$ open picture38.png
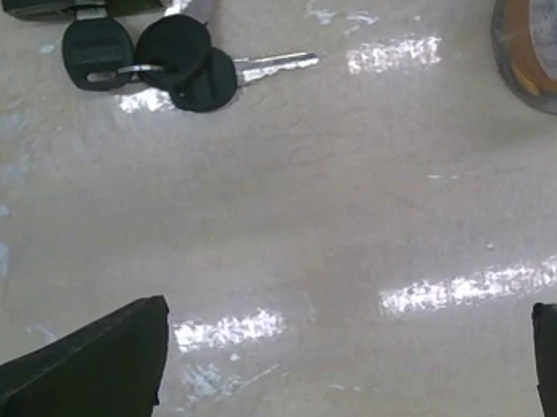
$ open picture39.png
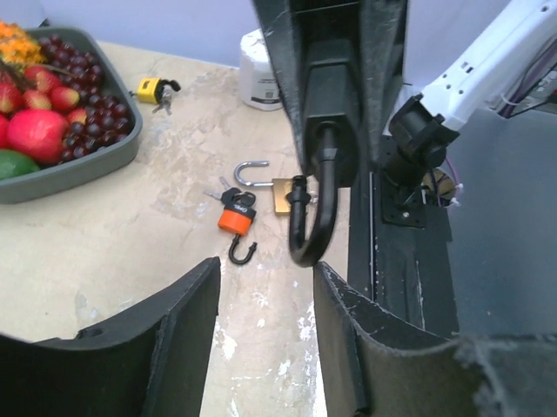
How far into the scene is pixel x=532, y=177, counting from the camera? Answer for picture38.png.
Somewhere near 27.0 cm.
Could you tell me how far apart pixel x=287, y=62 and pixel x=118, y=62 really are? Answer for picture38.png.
About 6.7 cm apart.
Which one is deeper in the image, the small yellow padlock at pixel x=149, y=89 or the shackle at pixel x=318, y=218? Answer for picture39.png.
Farther: the small yellow padlock
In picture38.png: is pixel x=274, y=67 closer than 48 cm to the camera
Yes.
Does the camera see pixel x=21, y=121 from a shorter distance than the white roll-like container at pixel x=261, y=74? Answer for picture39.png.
Yes.
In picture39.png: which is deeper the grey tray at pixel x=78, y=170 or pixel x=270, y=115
That would be pixel x=270, y=115.
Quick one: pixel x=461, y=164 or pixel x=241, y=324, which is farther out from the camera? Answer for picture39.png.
Pixel x=461, y=164, I'd say.
